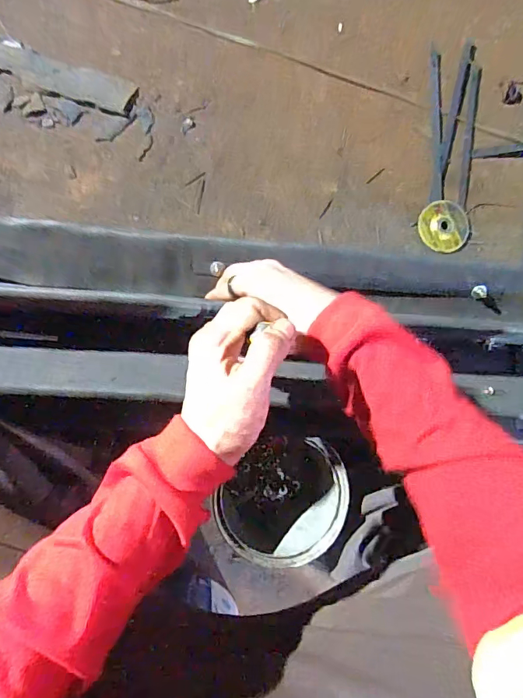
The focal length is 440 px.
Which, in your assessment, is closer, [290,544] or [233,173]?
[290,544]

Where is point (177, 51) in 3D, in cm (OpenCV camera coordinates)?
(-14.8, -51.9, 76.4)

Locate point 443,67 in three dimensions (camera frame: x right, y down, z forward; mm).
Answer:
(346, -536, 832)

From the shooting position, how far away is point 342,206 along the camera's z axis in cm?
78.5

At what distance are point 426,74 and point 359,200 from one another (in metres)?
0.289

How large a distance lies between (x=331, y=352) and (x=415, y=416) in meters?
0.075

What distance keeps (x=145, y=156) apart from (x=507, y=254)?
2.194 ft

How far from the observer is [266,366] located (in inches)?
10.11

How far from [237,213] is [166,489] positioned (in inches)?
23.21

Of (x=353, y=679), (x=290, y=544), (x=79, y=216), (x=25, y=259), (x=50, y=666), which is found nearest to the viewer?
(x=50, y=666)

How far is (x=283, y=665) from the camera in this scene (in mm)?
339

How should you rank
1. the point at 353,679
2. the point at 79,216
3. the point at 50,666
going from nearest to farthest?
1. the point at 50,666
2. the point at 353,679
3. the point at 79,216

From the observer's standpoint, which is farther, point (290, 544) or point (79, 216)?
point (79, 216)

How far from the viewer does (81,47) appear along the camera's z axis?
74.3 cm

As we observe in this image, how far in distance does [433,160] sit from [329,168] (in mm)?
194

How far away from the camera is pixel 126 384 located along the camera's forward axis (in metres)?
0.409

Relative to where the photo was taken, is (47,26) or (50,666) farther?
(47,26)

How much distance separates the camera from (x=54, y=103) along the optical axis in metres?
0.739

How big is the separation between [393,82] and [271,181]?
310mm

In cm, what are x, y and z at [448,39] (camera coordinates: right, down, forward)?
(35.8, -59.2, 83.7)

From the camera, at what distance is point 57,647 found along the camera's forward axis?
0.761 ft

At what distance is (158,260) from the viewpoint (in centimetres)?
44.8

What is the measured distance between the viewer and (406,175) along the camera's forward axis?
0.799 metres
